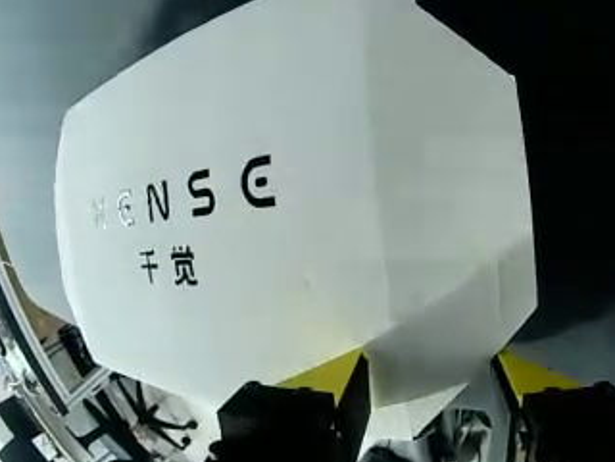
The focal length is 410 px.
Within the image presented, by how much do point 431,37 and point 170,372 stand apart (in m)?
0.154

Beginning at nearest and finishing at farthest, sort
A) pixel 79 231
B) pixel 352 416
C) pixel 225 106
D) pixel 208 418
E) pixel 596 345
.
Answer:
pixel 352 416, pixel 225 106, pixel 596 345, pixel 79 231, pixel 208 418

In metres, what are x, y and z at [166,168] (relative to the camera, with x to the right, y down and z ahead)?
(-0.050, -0.020, 0.135)

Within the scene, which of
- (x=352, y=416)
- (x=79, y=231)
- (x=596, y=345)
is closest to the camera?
(x=352, y=416)

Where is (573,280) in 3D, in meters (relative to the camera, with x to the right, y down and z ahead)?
(0.104, 0.022, 0.134)

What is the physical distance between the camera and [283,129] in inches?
4.26

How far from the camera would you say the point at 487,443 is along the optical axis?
36.88 inches

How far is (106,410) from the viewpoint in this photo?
7.713 feet

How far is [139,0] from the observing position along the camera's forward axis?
7.75 inches

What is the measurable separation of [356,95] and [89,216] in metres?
0.139

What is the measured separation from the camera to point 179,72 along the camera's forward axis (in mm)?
128

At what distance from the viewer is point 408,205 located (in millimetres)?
100

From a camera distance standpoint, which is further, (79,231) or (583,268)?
(79,231)

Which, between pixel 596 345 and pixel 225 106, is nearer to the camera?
pixel 225 106

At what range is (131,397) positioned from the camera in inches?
94.40

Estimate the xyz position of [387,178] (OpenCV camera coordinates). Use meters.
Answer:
(0.020, -0.013, 0.100)

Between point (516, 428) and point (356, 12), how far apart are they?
0.110 meters

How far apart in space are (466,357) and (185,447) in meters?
2.923

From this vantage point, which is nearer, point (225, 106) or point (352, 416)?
point (352, 416)

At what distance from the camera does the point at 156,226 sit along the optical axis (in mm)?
141

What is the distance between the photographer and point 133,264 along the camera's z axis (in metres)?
0.153

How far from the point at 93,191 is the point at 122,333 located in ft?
0.207

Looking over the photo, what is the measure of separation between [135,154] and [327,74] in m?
0.084
